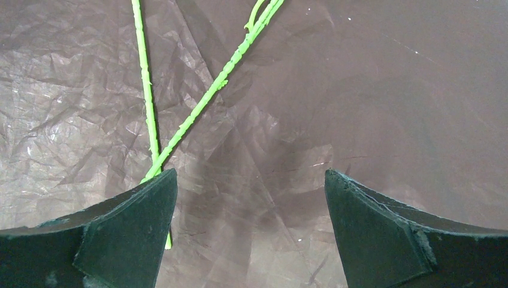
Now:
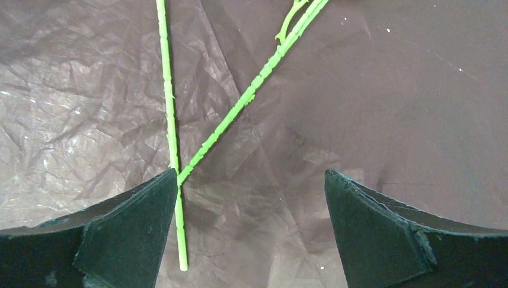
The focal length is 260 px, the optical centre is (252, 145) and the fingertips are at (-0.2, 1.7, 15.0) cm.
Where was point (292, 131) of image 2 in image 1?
[264, 113]
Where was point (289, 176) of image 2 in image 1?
[263, 154]
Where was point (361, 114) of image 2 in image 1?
[328, 94]
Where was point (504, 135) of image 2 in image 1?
[459, 109]
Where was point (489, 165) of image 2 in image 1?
[447, 137]
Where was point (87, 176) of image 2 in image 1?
[70, 161]
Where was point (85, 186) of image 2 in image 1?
[69, 172]
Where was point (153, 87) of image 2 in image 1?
[132, 75]
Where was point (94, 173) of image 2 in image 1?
[77, 159]
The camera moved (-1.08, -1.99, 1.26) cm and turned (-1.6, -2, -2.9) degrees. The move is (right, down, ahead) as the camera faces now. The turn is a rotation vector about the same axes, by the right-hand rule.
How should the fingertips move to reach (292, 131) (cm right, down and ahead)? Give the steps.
In image 1: (264, 113)
Lens distortion: small
Corrected for the turn = (264, 113) rotated by (1.6, 2, 2.9) degrees = (275, 106)
Disparity in y = 106 - 131 = -25 px
Pixels from centre = 106 - 145 = -39 px
Depth = (focal length · move down - pixels from centre · move ahead) / disparity = (260 · (-1.99) - (-39) · 1.26) / (-25) = (-517.4 - (-49.14)) / (-25) = -468.26 / (-25) = 18.7 cm
Right of the camera = (x - centre x) · depth / focal length = (292 - 252) · 18.7 / 260 = 2.9 cm
Down from the camera = (y - centre y) · depth / focal length = (131 - 145) · 18.7 / 260 = -1.0 cm
Offset = (right, down, depth) - fingertips = (2.9, -1.0, 18.7) - (-0.2, 1.7, 15.0) = (3.1, -2.7, 3.7) cm
Would closing now pinch that exact spot? no
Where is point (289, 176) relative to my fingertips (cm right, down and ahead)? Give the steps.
In image 1: (263, 154)
Lens distortion: small
Corrected for the turn = (263, 154) rotated by (1.6, 2, 2.9) degrees = (272, 148)
Disparity in y = 148 - 176 = -28 px
Pixels from centre = 148 - 145 = 3 px
Depth = (focal length · move down - pixels from centre · move ahead) / disparity = (260 · (-1.99) - 3 · 1.26) / (-28) = (-517.4 - 3.78) / (-28) = -521.18 / (-28) = 18.6 cm
Right of the camera = (x - centre x) · depth / focal length = (289 - 252) · 18.6 / 260 = 2.6 cm
Down from the camera = (y - centre y) · depth / focal length = (176 - 145) · 18.6 / 260 = 2.2 cm
Offset = (right, down, depth) - fingertips = (2.6, 2.2, 18.6) - (-0.2, 1.7, 15.0) = (2.8, 0.5, 3.6) cm
Would closing now pinch that exact spot? no
